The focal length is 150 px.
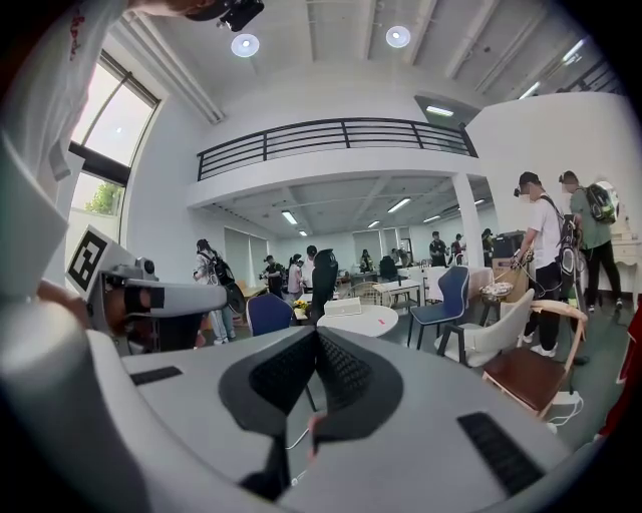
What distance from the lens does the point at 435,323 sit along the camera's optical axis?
40.14 inches

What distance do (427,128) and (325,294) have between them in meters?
3.999

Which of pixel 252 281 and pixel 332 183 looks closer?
pixel 332 183

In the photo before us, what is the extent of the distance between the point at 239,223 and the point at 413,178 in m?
4.941

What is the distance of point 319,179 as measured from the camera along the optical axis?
93.07 inches

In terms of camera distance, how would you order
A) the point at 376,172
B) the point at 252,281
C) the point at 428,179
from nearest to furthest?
the point at 376,172, the point at 428,179, the point at 252,281

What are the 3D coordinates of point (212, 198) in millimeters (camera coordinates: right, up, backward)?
(-1964, 1006, -2336)

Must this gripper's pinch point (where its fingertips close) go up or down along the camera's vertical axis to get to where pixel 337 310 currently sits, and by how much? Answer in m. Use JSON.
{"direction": "down", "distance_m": 0.327}

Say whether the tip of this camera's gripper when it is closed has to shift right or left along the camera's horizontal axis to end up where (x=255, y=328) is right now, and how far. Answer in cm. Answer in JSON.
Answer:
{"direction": "left", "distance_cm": 44.0}

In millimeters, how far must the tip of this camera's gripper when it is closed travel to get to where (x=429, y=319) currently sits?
1469

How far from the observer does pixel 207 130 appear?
8.161ft

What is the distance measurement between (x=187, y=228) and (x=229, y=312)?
1829 millimetres

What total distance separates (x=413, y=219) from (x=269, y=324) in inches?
247.47

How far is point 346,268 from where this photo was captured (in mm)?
5778

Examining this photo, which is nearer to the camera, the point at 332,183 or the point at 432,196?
the point at 332,183

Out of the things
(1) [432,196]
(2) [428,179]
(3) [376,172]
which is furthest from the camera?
(1) [432,196]

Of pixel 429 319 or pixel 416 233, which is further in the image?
pixel 416 233

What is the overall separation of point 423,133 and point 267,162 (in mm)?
3262

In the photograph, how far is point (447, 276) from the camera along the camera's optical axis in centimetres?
123.3

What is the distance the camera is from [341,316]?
3.194 feet

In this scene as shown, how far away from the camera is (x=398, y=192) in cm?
375.5

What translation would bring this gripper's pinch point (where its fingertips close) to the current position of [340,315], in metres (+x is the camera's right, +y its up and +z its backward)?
(0.147, -0.362, -0.870)

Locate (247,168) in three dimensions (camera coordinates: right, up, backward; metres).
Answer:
(-1.248, 1.467, -2.262)

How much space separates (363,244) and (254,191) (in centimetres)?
432.4

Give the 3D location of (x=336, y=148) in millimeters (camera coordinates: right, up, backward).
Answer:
(303, 1907, -2414)

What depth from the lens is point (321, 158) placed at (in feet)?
7.257

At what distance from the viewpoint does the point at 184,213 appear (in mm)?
2274
